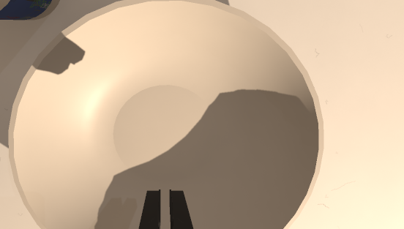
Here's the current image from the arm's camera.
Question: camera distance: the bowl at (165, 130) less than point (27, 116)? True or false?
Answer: false

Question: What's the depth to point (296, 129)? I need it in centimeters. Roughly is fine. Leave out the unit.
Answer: 20

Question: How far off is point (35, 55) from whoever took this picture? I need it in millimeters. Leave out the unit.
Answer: 198

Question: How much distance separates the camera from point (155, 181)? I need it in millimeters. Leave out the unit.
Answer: 234

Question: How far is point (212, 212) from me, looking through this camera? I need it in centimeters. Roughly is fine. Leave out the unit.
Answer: 23

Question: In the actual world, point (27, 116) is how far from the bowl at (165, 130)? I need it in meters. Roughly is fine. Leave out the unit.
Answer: 0.10

